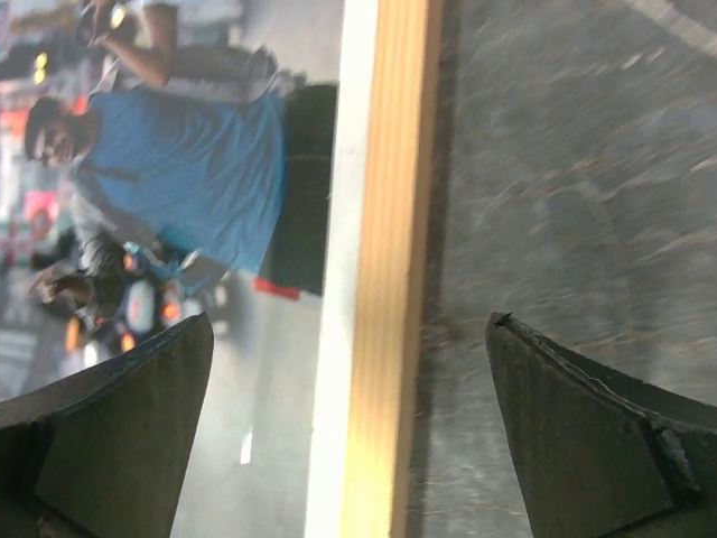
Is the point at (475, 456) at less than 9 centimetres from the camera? Nope
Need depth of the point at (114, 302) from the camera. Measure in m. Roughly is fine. 0.25 metres
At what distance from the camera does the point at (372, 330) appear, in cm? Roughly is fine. 19 centimetres
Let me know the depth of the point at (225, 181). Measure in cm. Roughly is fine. 23 centimetres
